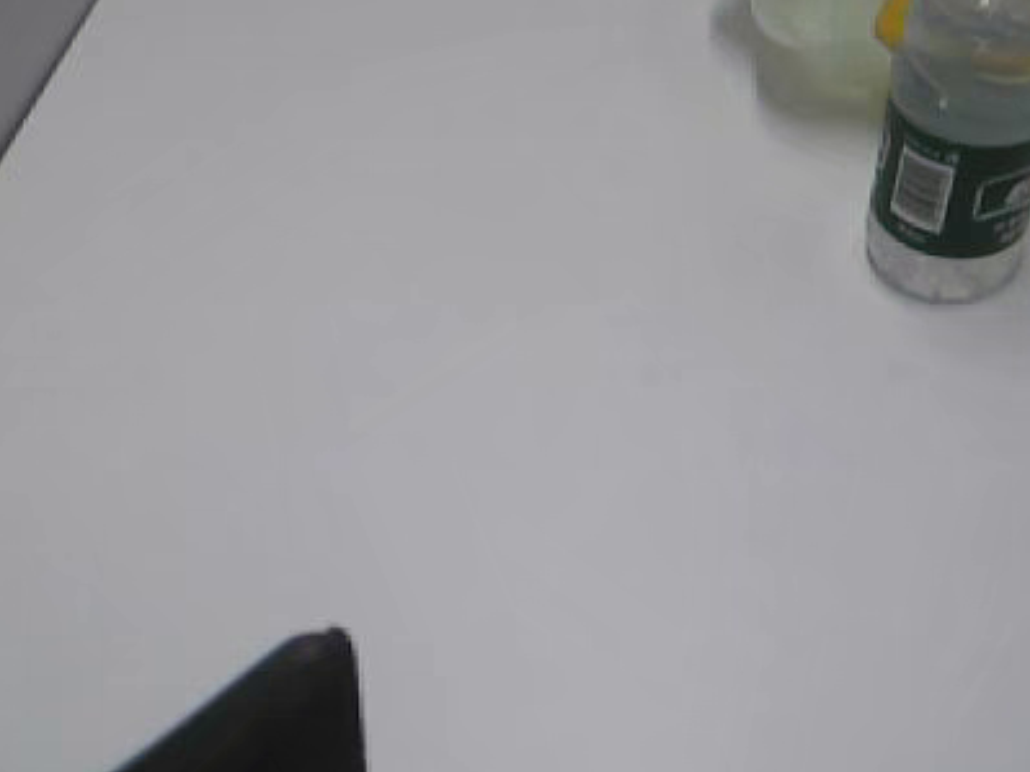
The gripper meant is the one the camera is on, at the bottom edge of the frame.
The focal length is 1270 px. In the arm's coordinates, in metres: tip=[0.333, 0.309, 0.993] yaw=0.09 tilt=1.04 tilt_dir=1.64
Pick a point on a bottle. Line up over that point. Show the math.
Bottle: at (995, 27)
Going straight down, the gripper lands: below the picture
Offset right in the picture ~ 0.095 m
Offset up in the picture ~ 0.284 m
Picture right, in the arm's axes = (cos(yaw), sin(yaw)) = (cos(0.09), sin(0.09)) = (0.996, 0.090)
Picture up, in the arm's axes = (-sin(yaw), cos(yaw)) = (-0.090, 0.996)
Move = offset right * picture right + offset up * picture up = 0.095 * (0.996, 0.090) + 0.284 * (-0.090, 0.996) = (0.069, 0.291) m
Target = tip + move = (0.333, 0.309) + (0.069, 0.291) = (0.402, 0.600) m
Length of the move = sqrt(0.069**2 + 0.291**2) = 0.299 m
Lined up to begin with (within 0.02 m)? 0.299 >= 0.02, so no
